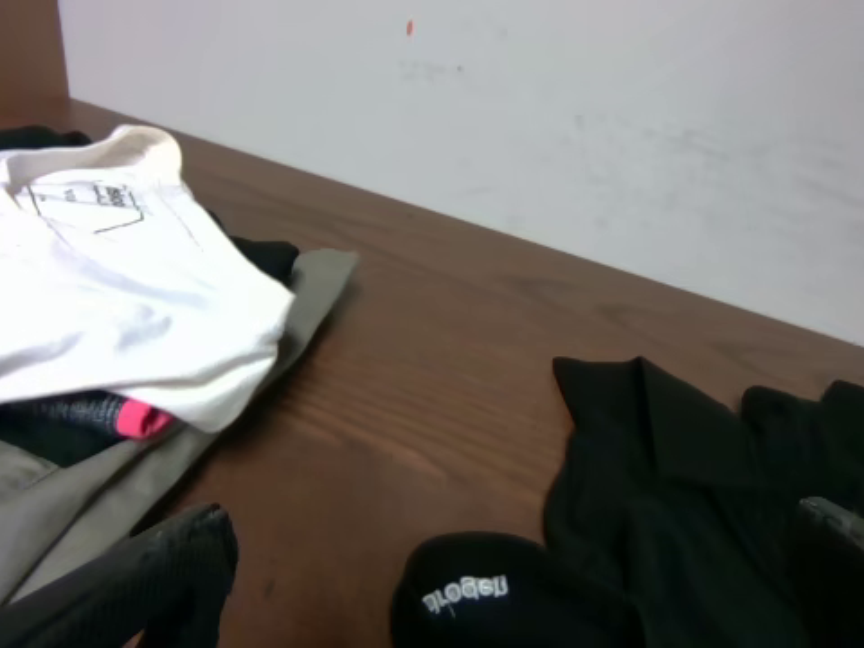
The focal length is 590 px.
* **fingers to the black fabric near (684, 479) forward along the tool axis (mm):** 207
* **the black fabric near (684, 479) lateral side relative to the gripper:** right
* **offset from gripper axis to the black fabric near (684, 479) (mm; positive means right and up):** [105, -169]
